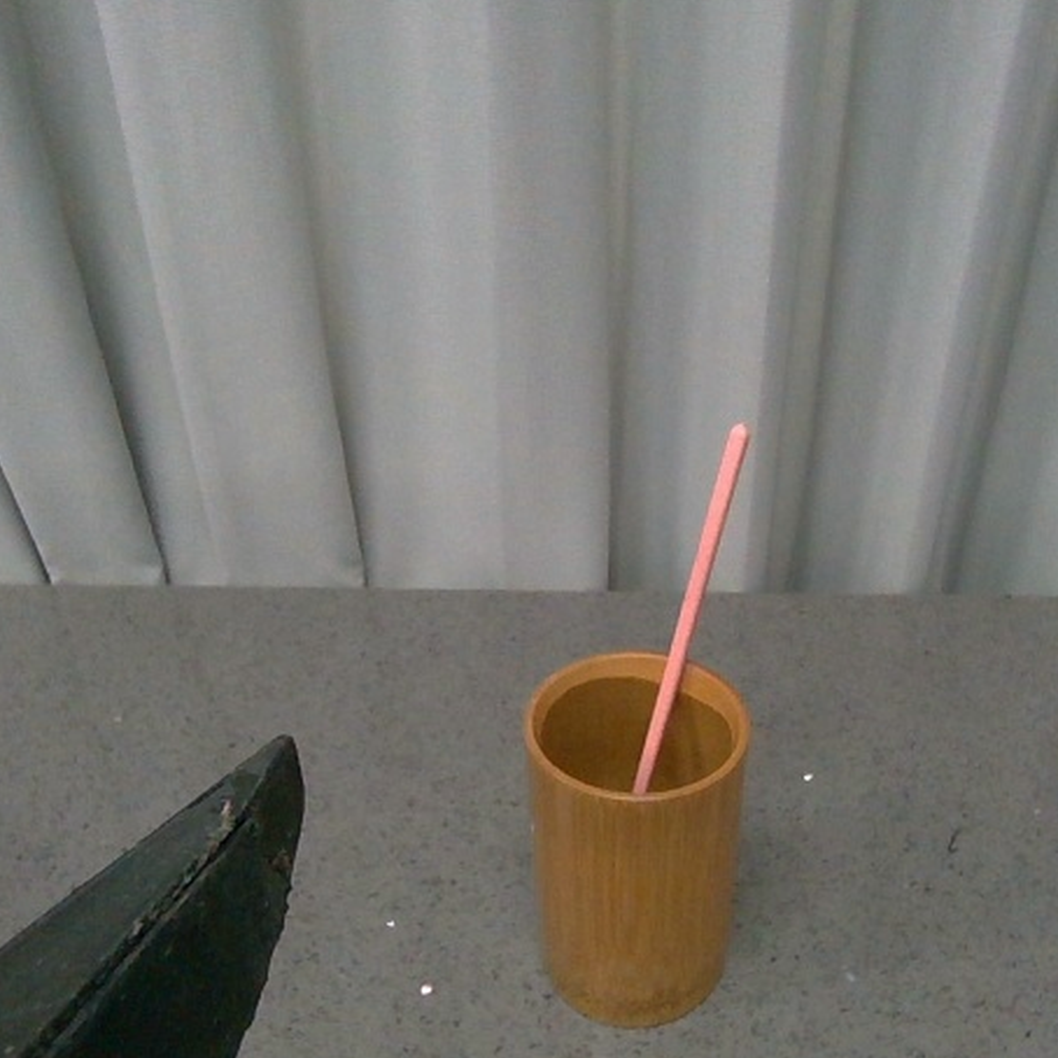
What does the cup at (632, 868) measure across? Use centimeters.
Side to side, the width of the cup at (632, 868) is about 7cm.
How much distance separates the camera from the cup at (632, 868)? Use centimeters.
The camera sees the cup at (632, 868) at a depth of 32cm.
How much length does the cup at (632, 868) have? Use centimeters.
The longest visible dimension of the cup at (632, 868) is 15cm.
